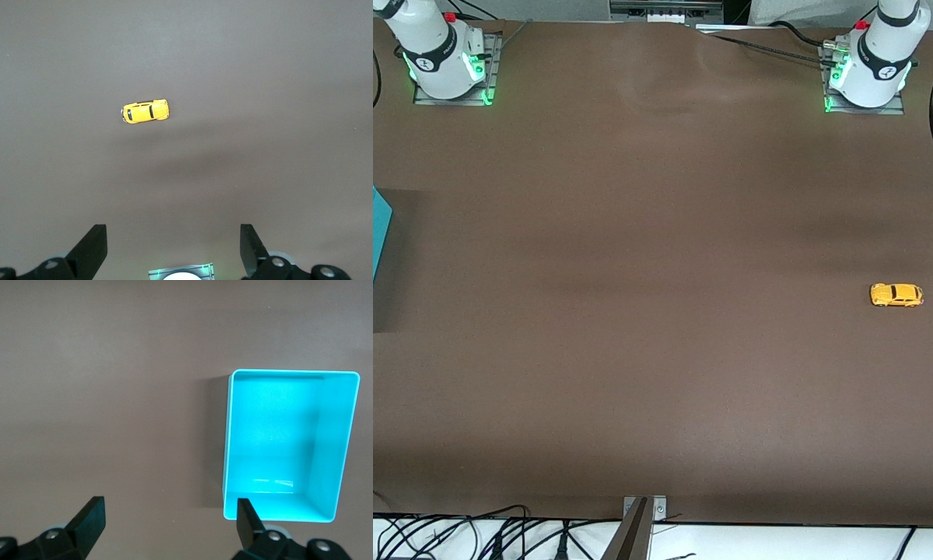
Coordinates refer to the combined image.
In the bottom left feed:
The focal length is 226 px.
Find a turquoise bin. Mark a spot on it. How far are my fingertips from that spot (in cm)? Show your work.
Where the fingertips would meet: pixel (173, 503), depth ≈ 16.4 cm
Turquoise bin: pixel (329, 449), depth ≈ 49.8 cm
Ahead = object depth - fingertip depth = 49.8 - 16.4 = 33.4 cm
Right of the fingertips ≈ 32.6 cm
Down from the fingertips ≈ 0.4 cm
Straight-line distance = √(ahead² + right² + down²) = √(33.4² + 32.6² + 0.4²) = 46.7 cm
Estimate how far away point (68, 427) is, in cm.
56.0
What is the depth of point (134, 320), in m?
0.505
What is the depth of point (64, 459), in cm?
57.7
